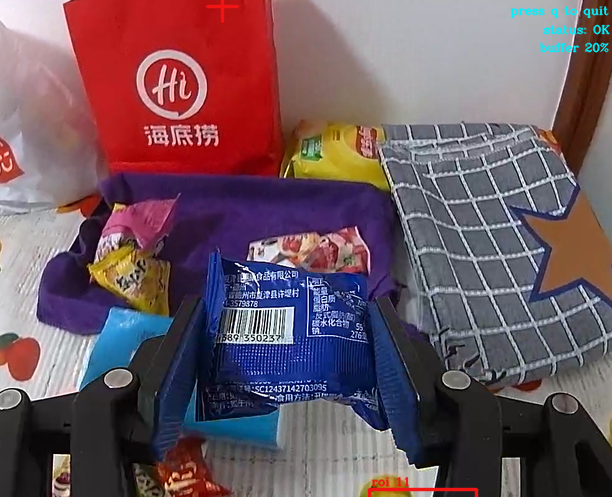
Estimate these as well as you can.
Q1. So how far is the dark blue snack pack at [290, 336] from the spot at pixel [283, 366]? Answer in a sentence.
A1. The direct distance between the dark blue snack pack at [290, 336] and the spot at pixel [283, 366] works out to 0.9 centimetres.

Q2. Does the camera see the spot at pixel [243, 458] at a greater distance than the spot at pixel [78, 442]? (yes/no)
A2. yes

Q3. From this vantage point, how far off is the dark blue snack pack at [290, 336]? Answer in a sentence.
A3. From the viewpoint of this photo, the dark blue snack pack at [290, 336] is 10.4 centimetres away.

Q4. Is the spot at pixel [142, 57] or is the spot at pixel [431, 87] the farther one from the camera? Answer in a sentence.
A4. Of the pair the spot at pixel [142, 57] and the spot at pixel [431, 87], the one farther out is the spot at pixel [431, 87].

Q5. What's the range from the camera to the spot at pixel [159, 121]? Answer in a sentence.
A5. Relative to the camera, the spot at pixel [159, 121] sits at a depth of 40.5 centimetres.

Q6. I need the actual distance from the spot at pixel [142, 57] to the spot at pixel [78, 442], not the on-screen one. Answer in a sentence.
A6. Between the spot at pixel [142, 57] and the spot at pixel [78, 442], the distance is 39.5 centimetres.

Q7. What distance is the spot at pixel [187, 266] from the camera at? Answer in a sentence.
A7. The spot at pixel [187, 266] has a depth from the camera of 39.3 centimetres.

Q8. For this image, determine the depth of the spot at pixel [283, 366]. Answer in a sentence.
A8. The spot at pixel [283, 366] has a depth from the camera of 9.8 centimetres.

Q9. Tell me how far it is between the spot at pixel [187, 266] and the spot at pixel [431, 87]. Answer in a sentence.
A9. From the spot at pixel [187, 266] to the spot at pixel [431, 87] it is 40.7 centimetres.

